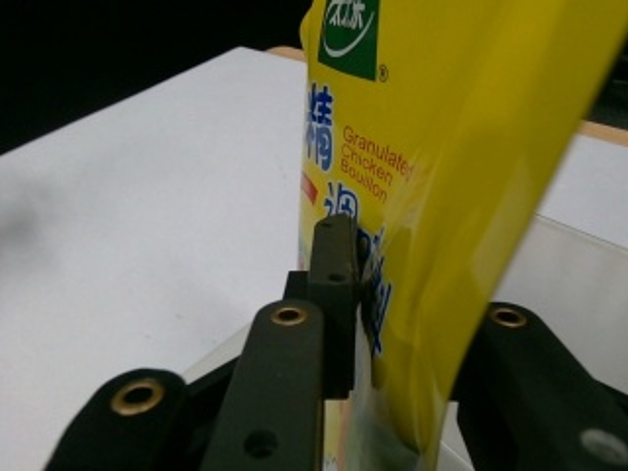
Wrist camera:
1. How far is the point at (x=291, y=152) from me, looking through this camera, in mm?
Approx. 404 millimeters.
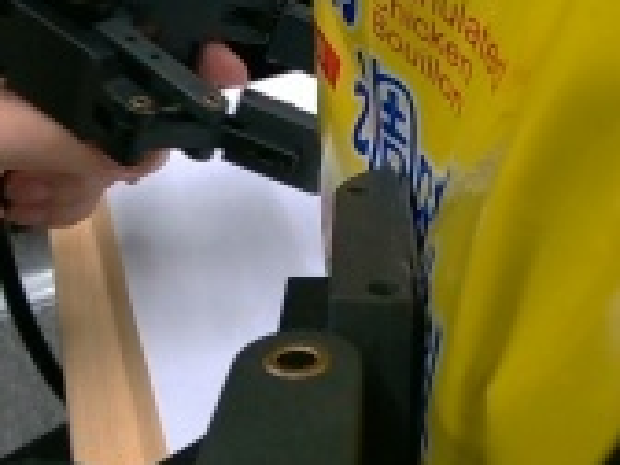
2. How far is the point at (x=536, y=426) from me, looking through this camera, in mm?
Approx. 67 millimeters.
